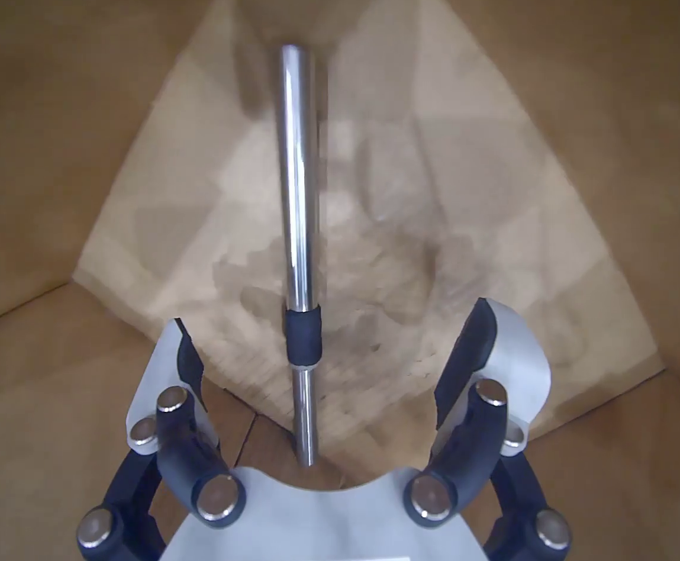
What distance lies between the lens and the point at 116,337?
0.545ft

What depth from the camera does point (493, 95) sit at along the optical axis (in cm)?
11.0

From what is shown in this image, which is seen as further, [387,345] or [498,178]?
[387,345]

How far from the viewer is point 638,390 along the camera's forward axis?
16.4cm

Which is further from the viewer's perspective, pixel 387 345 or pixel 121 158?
pixel 387 345

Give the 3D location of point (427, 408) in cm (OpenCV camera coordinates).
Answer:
(5.6, 8.4, 18.4)

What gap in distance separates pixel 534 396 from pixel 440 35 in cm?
12.7

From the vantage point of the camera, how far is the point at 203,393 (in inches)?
7.21

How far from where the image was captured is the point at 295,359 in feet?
0.505

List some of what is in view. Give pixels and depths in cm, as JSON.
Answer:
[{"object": "shiny metal rod", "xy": [298, 213], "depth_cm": 12.5}]

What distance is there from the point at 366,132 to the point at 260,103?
1.81 inches

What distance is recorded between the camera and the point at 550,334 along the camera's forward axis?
15.5cm

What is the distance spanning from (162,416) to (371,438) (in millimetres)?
164

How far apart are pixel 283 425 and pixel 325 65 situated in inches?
8.46

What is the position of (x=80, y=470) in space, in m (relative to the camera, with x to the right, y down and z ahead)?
(-0.118, 0.086, 0.119)

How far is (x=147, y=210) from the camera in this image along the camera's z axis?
0.467 ft

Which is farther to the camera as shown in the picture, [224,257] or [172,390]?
[224,257]

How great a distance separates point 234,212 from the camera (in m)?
0.140
